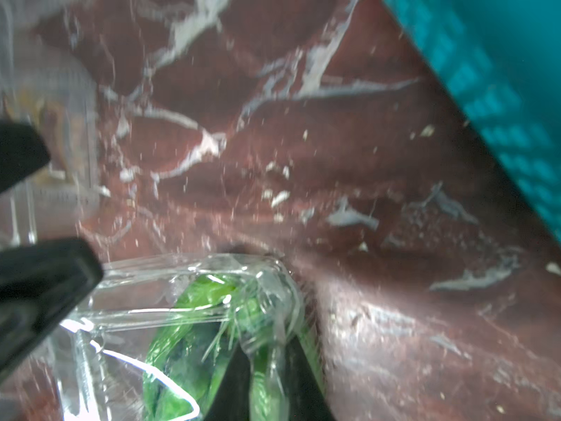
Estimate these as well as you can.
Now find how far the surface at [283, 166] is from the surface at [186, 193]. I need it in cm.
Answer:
About 7.0 cm apart.
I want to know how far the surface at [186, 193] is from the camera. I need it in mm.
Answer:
About 156 mm.
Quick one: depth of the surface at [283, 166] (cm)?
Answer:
Around 13.5 cm.
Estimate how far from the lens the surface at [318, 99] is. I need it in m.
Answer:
Its depth is about 0.126 m.
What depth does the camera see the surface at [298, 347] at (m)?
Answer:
Depth: 0.083 m.
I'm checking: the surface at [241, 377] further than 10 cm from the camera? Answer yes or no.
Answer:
no
